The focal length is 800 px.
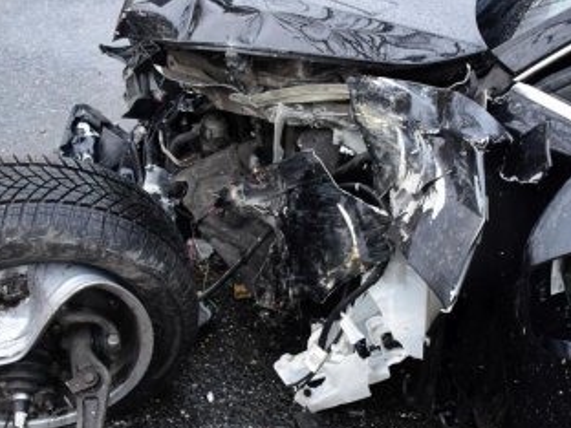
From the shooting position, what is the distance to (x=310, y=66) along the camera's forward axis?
1922 millimetres

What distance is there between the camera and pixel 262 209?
6.72 ft

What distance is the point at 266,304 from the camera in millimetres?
2143

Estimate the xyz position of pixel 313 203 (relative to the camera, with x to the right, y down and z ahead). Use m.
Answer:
(0.07, -0.02, 1.94)

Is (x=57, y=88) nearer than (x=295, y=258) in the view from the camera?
No

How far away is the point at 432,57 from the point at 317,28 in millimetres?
282

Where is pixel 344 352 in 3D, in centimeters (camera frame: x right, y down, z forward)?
(15, 35, 199)

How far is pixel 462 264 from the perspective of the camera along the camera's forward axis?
4.90ft

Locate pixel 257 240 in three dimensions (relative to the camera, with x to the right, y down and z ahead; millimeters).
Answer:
(-77, 73, 2176)

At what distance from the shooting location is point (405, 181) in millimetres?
1703

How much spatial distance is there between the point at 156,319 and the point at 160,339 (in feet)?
0.26

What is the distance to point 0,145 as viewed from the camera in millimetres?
3477

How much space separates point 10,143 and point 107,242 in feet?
6.23

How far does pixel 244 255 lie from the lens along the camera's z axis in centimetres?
219

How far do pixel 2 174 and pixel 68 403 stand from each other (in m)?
0.64

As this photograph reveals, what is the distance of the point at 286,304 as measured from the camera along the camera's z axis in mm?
2099

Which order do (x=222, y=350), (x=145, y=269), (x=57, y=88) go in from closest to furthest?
1. (x=145, y=269)
2. (x=222, y=350)
3. (x=57, y=88)

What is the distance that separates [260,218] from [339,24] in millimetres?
540

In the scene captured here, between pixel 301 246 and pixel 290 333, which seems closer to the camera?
pixel 301 246

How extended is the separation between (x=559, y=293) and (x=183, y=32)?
1130 mm

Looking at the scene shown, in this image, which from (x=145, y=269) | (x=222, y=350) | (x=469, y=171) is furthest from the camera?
(x=222, y=350)

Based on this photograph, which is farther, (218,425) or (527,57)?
(218,425)

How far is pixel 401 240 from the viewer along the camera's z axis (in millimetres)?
1653
